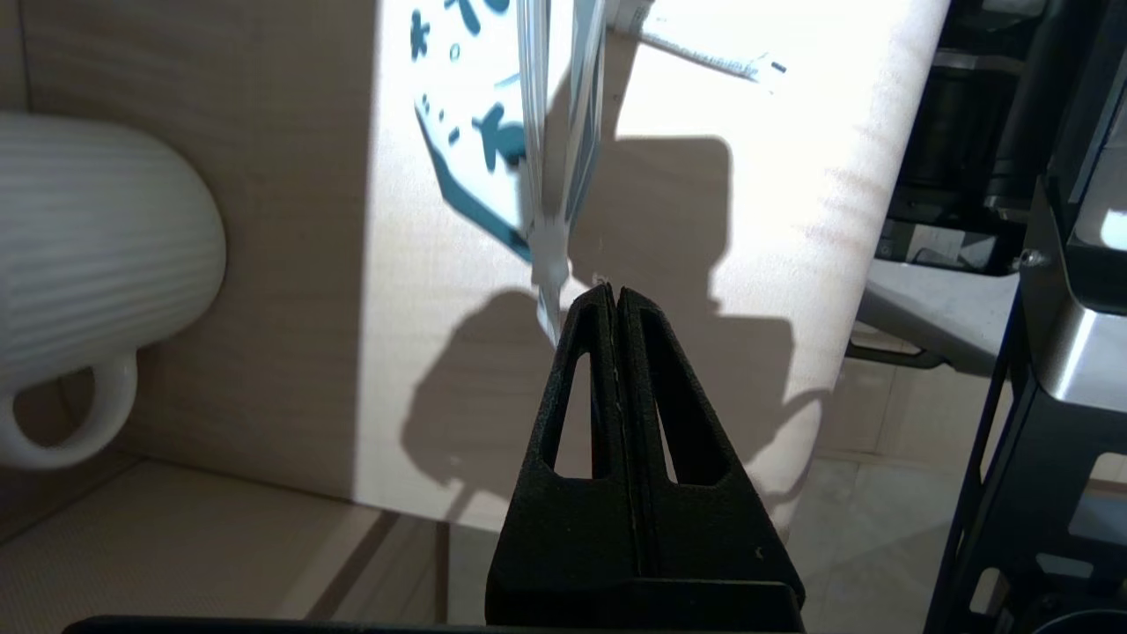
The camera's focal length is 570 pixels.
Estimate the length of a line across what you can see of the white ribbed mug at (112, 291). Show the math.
Real size: about 12.3 cm
Endpoints: (112, 125), (112, 438)
Size in pixels = 438 - 125 = 313 px
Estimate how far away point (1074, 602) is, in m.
0.327
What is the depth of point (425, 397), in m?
0.253
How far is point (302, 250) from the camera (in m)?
0.242
